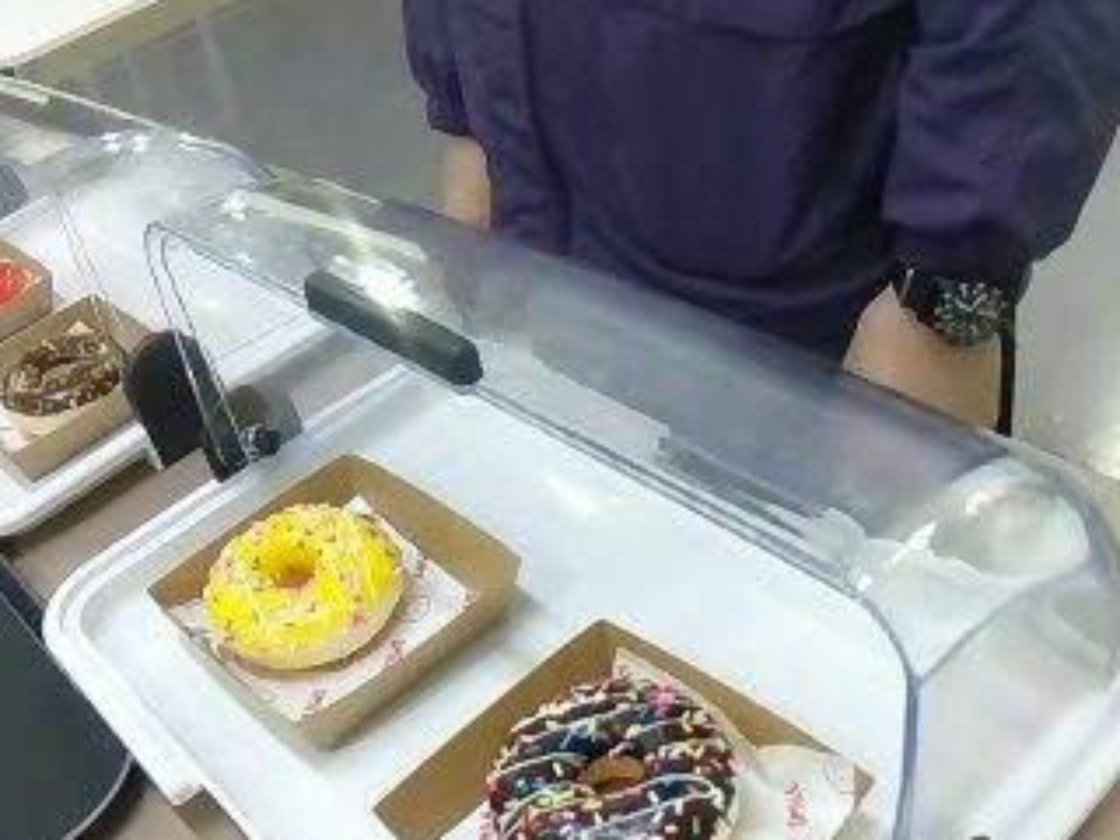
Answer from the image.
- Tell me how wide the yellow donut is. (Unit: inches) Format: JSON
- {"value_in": 3.5}
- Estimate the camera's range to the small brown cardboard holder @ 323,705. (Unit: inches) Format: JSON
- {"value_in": 20.9}
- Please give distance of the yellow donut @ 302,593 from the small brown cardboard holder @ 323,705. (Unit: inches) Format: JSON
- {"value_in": 2.3}
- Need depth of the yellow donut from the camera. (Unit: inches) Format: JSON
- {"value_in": 22.2}
